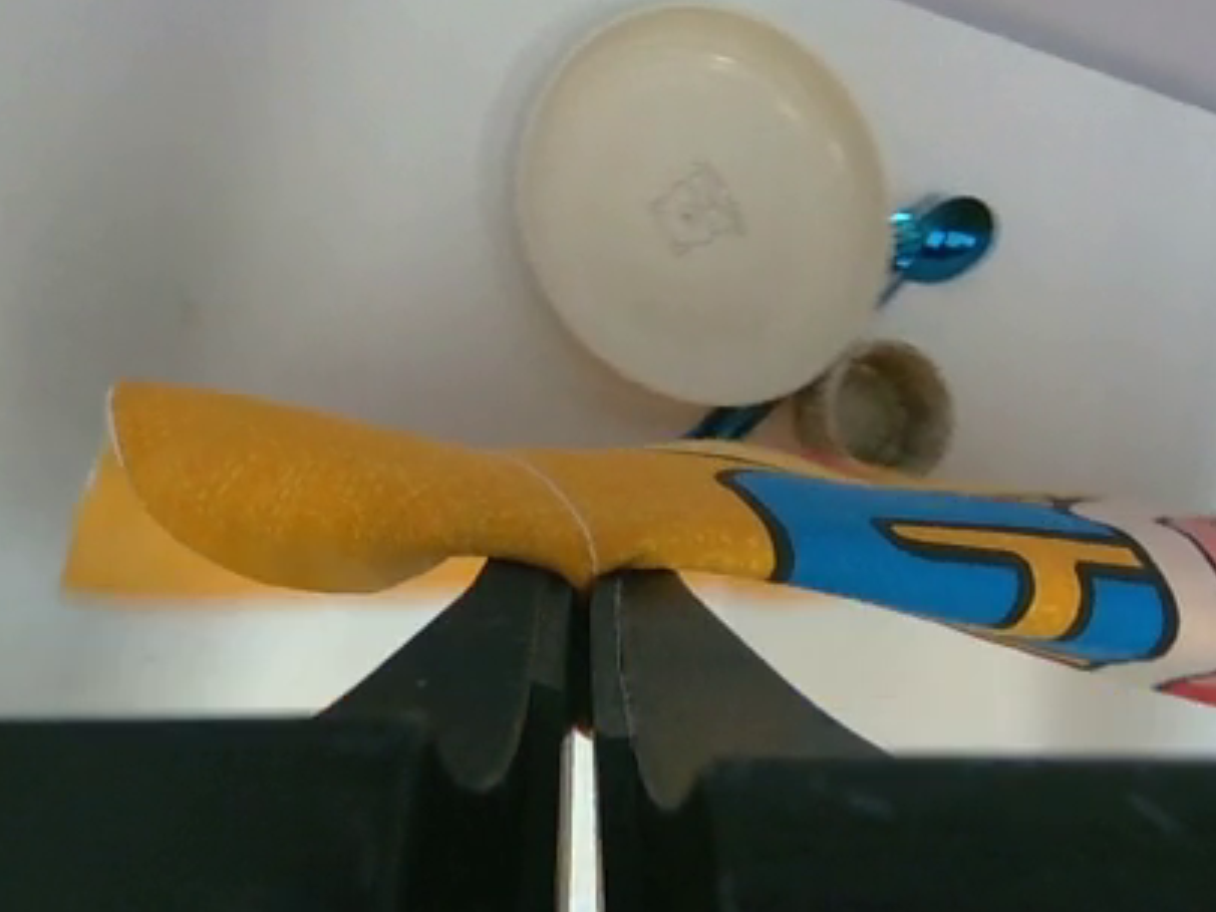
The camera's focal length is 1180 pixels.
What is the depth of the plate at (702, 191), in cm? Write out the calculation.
Real span ≈ 20.4 cm
Edge pixels: (704, 7), (704, 404)
Span in pixels = 404 − 7 = 397 px
Distance from the camera = focal length × real span ÷ span in pixels = 1180 × 20.4 ÷ 397 = 60.6 cm
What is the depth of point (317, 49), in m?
0.538
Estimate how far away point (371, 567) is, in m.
0.135
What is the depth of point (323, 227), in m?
0.529
